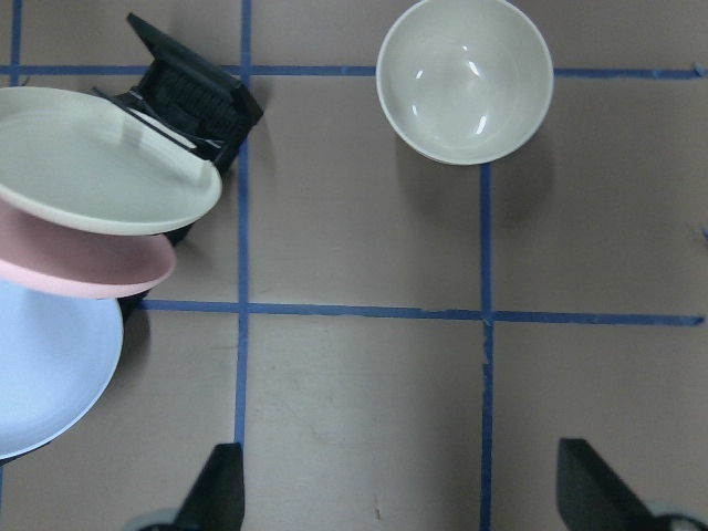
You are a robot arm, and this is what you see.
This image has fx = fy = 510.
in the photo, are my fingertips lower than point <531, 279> Yes.
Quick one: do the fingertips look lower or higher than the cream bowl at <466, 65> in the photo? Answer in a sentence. The fingertips are lower in the photo.
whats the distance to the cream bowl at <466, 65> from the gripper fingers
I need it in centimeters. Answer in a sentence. I'd put it at 43 cm.
